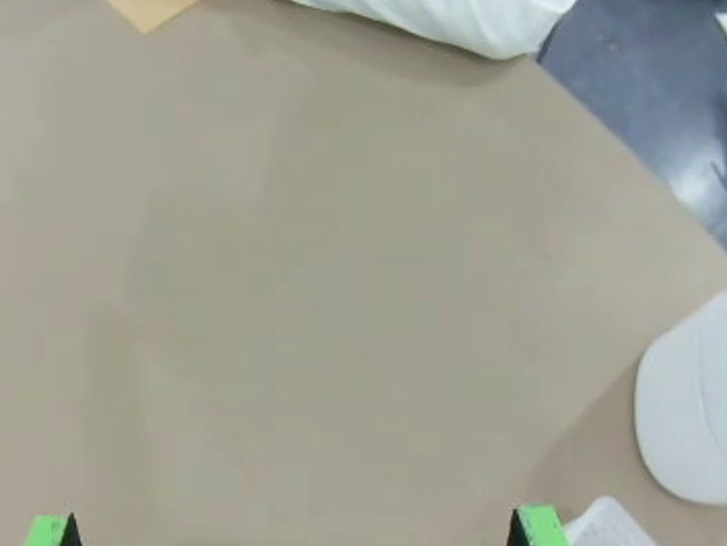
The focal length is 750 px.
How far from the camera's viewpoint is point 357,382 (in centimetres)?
49.3

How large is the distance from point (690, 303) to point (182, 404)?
39.4cm

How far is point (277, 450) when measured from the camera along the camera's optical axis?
46.7cm

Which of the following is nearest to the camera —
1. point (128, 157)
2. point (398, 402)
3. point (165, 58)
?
point (398, 402)

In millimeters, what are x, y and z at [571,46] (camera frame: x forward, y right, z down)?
(1860, 549, -596)

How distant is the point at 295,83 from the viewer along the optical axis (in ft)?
1.91

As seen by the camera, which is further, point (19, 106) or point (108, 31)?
point (108, 31)

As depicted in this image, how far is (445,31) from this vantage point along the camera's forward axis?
582mm

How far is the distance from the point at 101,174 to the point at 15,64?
14.0 cm

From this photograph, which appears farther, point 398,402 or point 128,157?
point 128,157

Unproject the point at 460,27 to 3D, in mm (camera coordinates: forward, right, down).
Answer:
(573, 79, -195)

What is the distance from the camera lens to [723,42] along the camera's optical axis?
1977 mm

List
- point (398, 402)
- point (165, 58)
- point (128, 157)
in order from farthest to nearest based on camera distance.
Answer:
point (165, 58) → point (128, 157) → point (398, 402)

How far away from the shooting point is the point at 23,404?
0.45 meters

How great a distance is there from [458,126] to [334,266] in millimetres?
162

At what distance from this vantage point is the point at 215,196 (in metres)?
0.53

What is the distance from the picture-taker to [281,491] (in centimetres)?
45.7

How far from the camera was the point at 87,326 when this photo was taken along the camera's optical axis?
0.48 metres

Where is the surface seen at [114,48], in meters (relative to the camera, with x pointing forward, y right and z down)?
(0.574, -0.202, -0.187)

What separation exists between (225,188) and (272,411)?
0.550 feet

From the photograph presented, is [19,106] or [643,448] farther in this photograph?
[19,106]

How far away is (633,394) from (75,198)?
1.415 feet

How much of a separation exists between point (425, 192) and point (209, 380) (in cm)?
21.2
